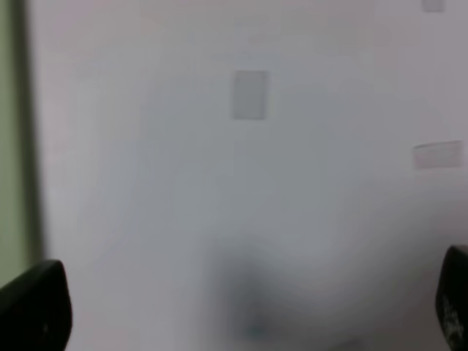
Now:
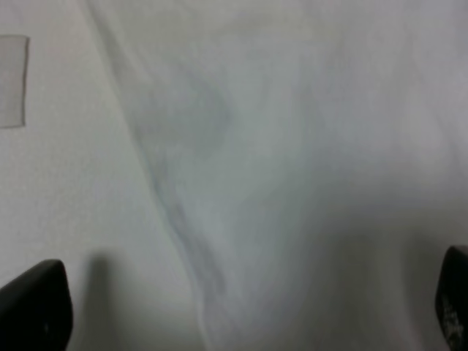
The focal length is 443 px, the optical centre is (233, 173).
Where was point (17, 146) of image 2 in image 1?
out of view
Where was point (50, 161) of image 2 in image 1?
out of view
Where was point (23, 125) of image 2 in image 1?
out of view
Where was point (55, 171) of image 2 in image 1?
out of view
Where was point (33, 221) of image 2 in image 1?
out of view
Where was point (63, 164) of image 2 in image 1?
out of view
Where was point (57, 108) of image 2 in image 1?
out of view
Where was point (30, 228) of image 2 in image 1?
out of view
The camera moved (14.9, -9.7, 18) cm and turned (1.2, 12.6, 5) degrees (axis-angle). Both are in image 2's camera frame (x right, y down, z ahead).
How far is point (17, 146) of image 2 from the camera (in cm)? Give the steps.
In image 1: out of view, so can't triangulate
Depth ≈ 12.6 cm
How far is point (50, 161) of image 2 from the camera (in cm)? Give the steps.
In image 1: out of view, so can't triangulate
Depth ≈ 12.8 cm
